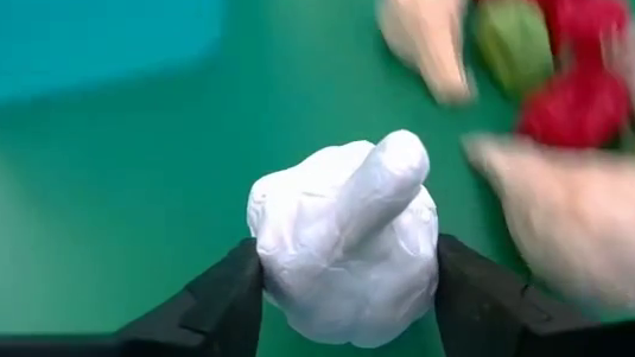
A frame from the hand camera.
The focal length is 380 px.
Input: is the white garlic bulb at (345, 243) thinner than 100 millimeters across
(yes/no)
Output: yes
